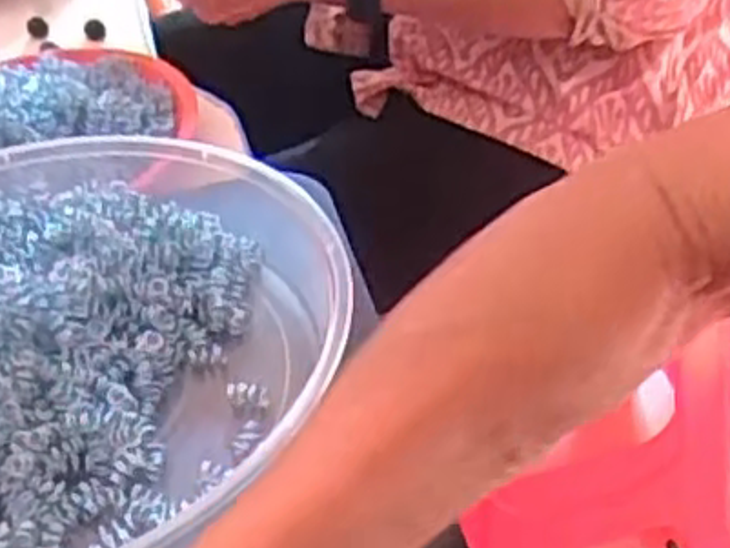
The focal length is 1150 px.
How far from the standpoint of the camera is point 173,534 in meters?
0.340

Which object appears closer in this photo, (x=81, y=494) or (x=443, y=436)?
(x=443, y=436)

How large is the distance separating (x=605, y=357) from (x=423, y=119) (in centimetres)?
57.6

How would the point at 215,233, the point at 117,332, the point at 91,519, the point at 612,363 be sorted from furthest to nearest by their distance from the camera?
1. the point at 215,233
2. the point at 117,332
3. the point at 91,519
4. the point at 612,363

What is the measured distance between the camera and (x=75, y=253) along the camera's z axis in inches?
17.62

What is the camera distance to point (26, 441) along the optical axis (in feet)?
1.299

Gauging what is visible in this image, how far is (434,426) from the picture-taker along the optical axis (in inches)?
11.36

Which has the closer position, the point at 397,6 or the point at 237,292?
the point at 237,292

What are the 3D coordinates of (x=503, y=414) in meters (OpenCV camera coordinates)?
(0.037, 0.037, 0.301)

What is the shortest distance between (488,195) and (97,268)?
46.2 centimetres

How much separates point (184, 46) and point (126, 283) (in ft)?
1.898

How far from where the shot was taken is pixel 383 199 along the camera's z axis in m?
0.864

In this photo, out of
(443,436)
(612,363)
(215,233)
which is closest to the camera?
(443,436)

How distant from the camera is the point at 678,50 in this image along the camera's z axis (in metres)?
0.819

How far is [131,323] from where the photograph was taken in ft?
1.442

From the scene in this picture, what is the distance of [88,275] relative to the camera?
438 mm

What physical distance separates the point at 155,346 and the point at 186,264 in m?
0.041

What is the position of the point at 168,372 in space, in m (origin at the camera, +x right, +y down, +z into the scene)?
(-0.074, 0.038, 0.432)

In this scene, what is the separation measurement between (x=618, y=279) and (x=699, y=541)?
103.0cm

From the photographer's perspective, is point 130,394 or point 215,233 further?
point 215,233

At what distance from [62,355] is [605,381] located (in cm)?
20.2

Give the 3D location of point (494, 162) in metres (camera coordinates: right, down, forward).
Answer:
(0.094, -0.079, 0.854)

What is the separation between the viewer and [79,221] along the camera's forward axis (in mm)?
460
